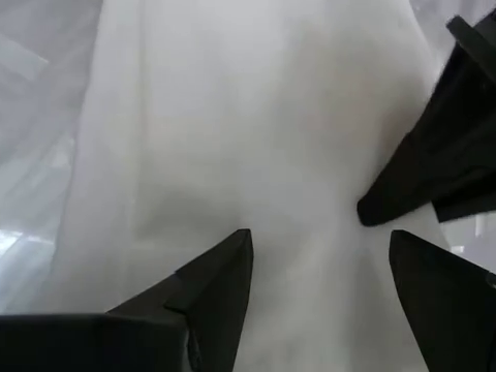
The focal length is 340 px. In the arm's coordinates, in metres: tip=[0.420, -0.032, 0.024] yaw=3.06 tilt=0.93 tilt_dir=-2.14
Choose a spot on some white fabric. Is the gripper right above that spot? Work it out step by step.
White fabric: at (257, 96)
Going straight down, the gripper lands at: (276, 263)
Gap right in the picture: about -0.015 m
Gap up in the picture: about 0.072 m
Picture right, in the arm's axes = (cos(yaw), sin(yaw)) = (cos(3.06), sin(3.06)) = (-0.997, 0.082)
Picture up, in the arm's axes = (-sin(yaw), cos(yaw)) = (-0.082, -0.997)
Move = gap right * picture right + gap up * picture up = -0.015 * (-0.997, 0.082) + 0.072 * (-0.082, -0.997) = (0.009, -0.073) m
New position = tip + move = (0.420, -0.032) + (0.009, -0.073) = (0.429, -0.105) m
Length of the move = sqrt(0.009^2 + (-0.073)^2) = 0.074 m
Lined up (within 0.02 m)? 0.074 >= 0.02, so no
